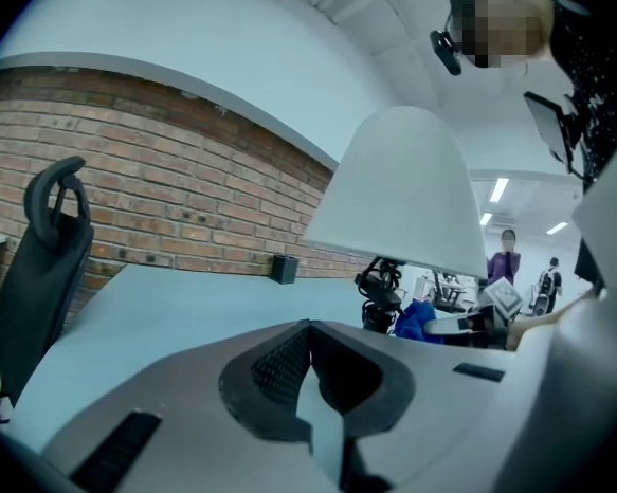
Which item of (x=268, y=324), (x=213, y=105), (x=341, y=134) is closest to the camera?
(x=268, y=324)

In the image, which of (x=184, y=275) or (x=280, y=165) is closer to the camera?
(x=184, y=275)

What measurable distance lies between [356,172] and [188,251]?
659 millimetres

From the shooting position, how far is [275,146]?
28.12 inches

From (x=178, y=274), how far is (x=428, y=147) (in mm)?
715

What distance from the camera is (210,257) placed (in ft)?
1.977

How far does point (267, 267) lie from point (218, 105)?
79.3cm

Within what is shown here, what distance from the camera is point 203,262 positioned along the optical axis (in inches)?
23.14

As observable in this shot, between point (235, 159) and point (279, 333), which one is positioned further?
point (235, 159)

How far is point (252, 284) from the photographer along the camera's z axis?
624 mm

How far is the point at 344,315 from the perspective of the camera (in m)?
0.499

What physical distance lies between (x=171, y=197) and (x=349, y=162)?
0.645m

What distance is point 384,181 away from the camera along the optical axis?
0.127 metres

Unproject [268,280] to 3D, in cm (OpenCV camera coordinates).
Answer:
(-18.6, 16.1, 72.2)

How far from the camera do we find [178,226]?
1.663 ft

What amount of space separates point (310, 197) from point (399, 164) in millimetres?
816

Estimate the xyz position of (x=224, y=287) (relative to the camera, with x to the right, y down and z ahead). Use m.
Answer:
(-0.289, 0.143, 0.511)

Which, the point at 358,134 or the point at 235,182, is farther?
the point at 235,182

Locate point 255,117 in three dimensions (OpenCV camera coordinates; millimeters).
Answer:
(-228, -549, 550)

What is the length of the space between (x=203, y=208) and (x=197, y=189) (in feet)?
0.262

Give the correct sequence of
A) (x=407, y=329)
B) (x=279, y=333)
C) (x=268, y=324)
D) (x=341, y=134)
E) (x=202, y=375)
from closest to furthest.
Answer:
(x=202, y=375) → (x=279, y=333) → (x=407, y=329) → (x=268, y=324) → (x=341, y=134)

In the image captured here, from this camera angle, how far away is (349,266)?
125.8 cm

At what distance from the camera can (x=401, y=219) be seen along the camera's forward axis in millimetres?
115
